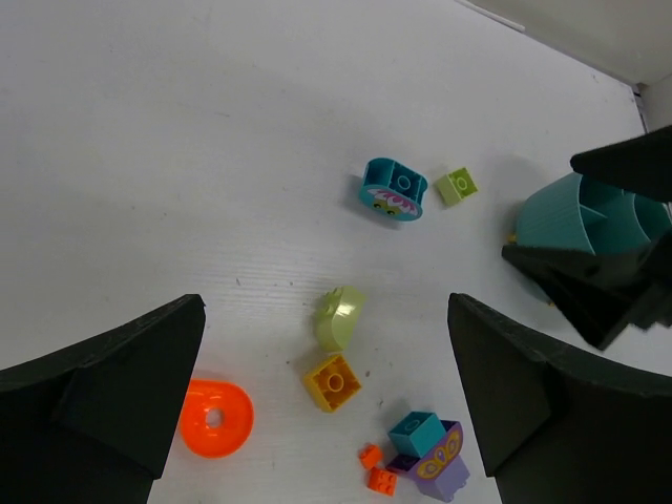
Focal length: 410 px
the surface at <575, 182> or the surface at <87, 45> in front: The surface at <87, 45>
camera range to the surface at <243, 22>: 39.0 cm
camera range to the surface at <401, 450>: 32.8 cm
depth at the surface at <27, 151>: 27.9 cm
